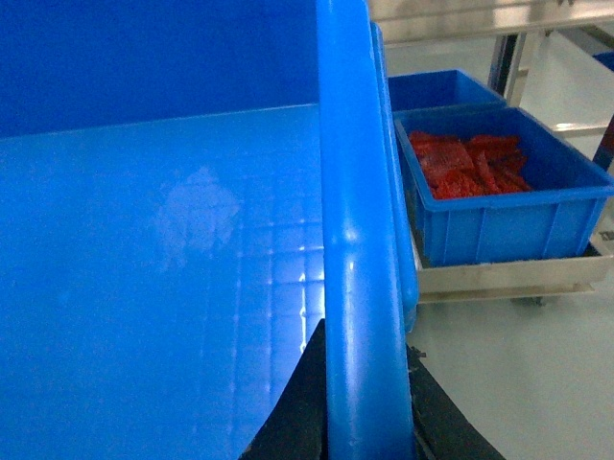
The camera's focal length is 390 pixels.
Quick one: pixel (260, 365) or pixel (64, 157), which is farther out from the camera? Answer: The farther one is pixel (64, 157).
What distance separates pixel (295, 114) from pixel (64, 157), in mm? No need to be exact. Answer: Looks like 194 mm.
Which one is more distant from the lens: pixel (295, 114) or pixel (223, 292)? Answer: It's pixel (295, 114).
